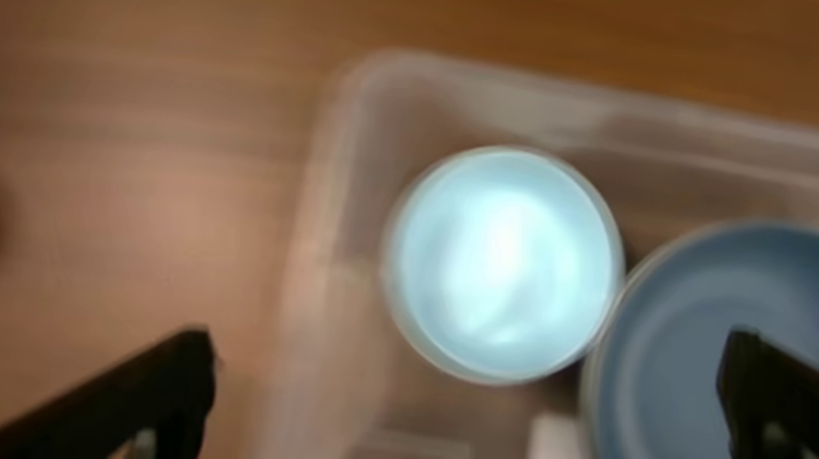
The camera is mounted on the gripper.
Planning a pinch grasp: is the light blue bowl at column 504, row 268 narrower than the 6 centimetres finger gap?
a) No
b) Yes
a

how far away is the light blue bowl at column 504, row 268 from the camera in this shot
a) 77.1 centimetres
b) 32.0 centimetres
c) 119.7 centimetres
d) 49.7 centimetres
b

